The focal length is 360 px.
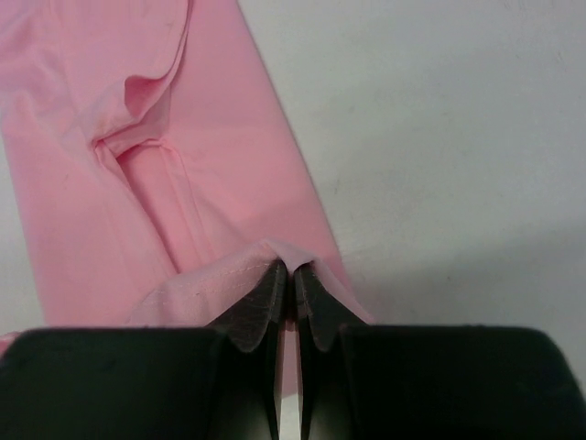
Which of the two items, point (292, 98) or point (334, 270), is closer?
point (334, 270)

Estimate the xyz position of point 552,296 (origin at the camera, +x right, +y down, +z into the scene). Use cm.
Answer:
(17.0, 5.0, 23.1)

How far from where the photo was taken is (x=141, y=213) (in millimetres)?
287

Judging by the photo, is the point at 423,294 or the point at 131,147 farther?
the point at 131,147

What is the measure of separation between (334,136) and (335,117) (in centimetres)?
1.5

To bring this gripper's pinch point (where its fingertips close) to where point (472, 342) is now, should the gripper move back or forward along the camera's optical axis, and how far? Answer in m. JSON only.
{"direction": "back", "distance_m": 0.117}

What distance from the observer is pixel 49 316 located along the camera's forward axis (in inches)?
11.24

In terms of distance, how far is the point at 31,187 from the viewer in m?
0.308

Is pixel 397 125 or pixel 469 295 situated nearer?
pixel 469 295

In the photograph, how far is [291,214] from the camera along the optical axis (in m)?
0.268

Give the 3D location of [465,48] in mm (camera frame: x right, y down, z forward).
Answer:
(131, -128, 268)

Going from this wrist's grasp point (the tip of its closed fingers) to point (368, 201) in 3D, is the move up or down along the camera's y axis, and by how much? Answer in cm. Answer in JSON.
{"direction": "up", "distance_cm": 3.1}

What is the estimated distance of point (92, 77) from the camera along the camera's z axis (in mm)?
317

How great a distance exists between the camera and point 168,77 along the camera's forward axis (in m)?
0.303

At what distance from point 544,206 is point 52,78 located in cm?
41.4

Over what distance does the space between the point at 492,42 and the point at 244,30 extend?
0.194 m

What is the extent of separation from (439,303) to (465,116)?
5.32 inches

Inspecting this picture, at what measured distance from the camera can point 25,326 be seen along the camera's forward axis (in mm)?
288

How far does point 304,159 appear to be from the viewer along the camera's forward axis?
0.898 feet

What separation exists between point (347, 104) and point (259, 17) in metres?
0.110

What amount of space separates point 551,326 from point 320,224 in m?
0.164

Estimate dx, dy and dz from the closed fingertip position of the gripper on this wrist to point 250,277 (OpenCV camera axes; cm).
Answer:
(-1.4, 0.6, 0.2)

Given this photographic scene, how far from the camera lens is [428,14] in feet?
0.912

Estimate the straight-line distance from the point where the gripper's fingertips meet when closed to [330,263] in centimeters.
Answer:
11.3

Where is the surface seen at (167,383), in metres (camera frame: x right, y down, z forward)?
(-0.011, 0.014, 0.031)

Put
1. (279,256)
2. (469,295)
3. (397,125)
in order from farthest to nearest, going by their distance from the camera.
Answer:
(397,125) → (469,295) → (279,256)

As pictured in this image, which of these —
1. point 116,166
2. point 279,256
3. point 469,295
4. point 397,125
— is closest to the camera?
point 279,256
